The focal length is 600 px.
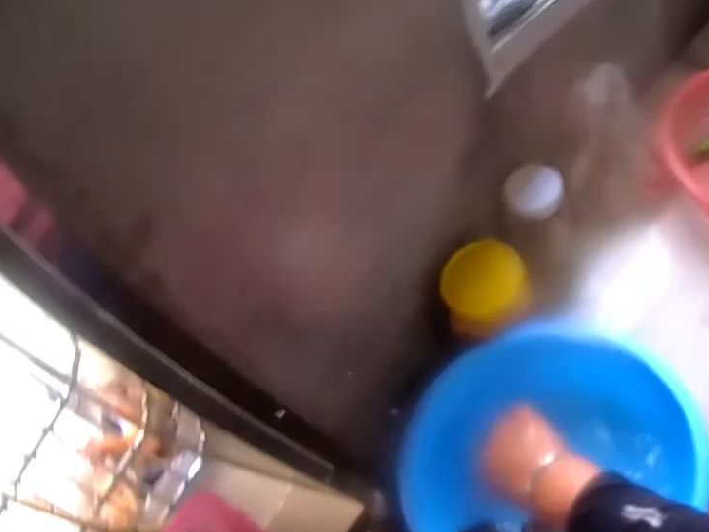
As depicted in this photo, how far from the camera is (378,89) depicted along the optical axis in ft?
1.703

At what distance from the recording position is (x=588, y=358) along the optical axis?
0.658 metres

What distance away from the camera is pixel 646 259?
76.7cm

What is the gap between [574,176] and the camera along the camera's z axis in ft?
2.592

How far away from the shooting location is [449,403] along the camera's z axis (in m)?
0.672

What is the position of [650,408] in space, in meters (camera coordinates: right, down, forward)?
(0.335, 0.167, 0.616)

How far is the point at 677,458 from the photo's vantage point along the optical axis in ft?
1.870

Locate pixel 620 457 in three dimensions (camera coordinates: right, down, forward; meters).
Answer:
(0.293, 0.220, 0.607)

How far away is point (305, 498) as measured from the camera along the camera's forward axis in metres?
1.605

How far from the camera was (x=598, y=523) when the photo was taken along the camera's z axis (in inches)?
14.59

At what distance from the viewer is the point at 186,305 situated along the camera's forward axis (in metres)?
0.462
